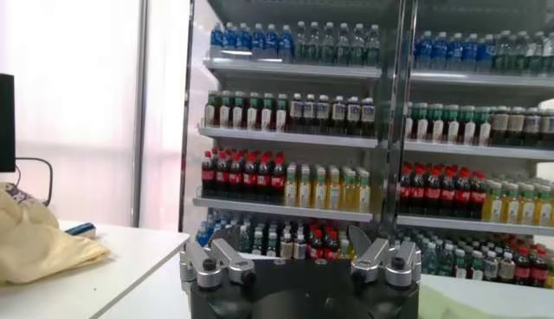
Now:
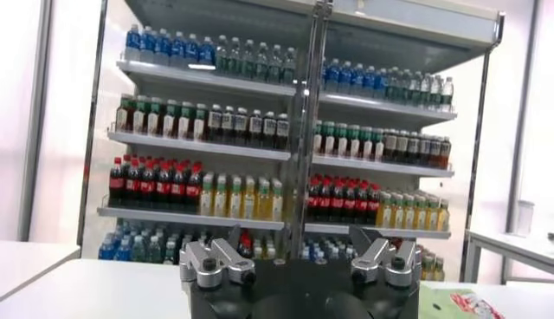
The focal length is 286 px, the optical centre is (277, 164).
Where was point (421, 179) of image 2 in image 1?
[540, 165]
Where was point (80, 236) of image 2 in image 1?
[180, 223]
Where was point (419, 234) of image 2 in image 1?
[540, 231]
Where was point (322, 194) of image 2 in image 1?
[415, 184]
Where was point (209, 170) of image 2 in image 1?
[291, 160]
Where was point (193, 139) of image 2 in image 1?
[276, 131]
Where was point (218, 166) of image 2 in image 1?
[302, 157]
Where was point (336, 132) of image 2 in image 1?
[429, 114]
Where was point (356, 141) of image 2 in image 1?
[454, 123]
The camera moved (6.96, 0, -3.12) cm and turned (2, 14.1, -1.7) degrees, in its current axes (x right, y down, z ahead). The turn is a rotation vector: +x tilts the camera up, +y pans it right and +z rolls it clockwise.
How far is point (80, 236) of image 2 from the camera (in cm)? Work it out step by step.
Match in image 1: (180, 223)
Lens distortion: small
Corrected for the turn = (180, 223) rotated by (-2, -14.1, 1.7) degrees = (89, 237)
Parallax in x = 89 − 80 = 9 px, too small to triangulate
Depth ≈ 126.0 cm
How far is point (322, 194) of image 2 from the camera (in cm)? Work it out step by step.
Match in image 1: (415, 184)
Lens distortion: small
Corrected for the turn = (415, 184) rotated by (-2, -14.1, 1.7) degrees = (336, 195)
Parallax in x = 336 − 322 = 14 px
Pixels from centre = 336 − 277 = 59 px
Depth = (focal length × move right − pixels from centre × move ahead) ÷ parallax = (286 × 6.96 − 59 × (-3.12)) ÷ 14 = (1990.56 − (-184.08)) ÷ 14 = 2174.64 ÷ 14 = 155.3 cm
